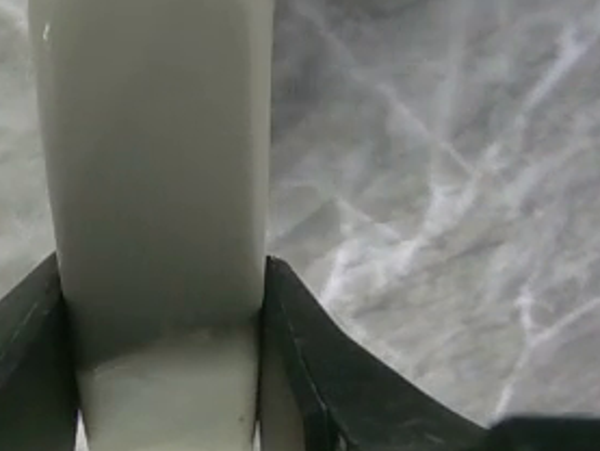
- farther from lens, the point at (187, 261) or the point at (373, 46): the point at (373, 46)
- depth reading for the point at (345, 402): 8.5 cm
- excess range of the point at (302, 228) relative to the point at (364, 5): 4.0 cm
